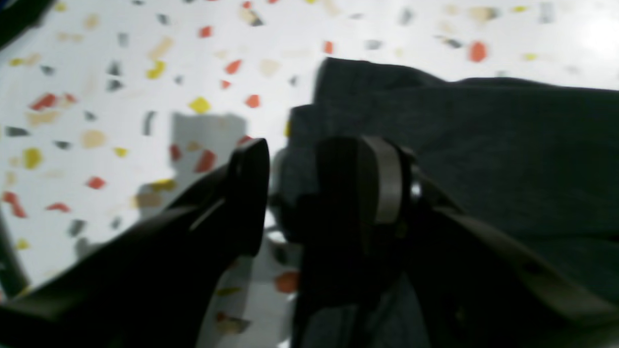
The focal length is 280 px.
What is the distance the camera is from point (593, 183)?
148 millimetres

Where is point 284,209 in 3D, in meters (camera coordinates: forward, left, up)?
(0.155, 0.014, -0.020)

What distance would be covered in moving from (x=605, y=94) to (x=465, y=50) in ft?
0.268

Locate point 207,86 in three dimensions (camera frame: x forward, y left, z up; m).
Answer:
(0.164, 0.059, 0.051)

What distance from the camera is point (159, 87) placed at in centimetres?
16.5

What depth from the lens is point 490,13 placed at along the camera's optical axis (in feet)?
0.530

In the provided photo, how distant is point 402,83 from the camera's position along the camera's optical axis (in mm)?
159

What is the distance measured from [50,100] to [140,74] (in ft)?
0.180

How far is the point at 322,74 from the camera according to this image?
163mm

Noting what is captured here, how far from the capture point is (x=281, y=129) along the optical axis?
6.28 inches

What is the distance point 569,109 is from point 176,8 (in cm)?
23.6

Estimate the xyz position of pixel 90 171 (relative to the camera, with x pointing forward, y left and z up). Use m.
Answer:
(0.160, 0.124, 0.001)

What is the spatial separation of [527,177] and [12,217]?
0.292 metres

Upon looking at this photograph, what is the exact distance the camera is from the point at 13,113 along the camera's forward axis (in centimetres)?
16.6

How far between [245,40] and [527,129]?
17.1 cm

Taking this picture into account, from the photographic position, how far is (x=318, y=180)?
0.513 ft

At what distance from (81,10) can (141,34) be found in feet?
0.135

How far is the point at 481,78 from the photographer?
156 mm
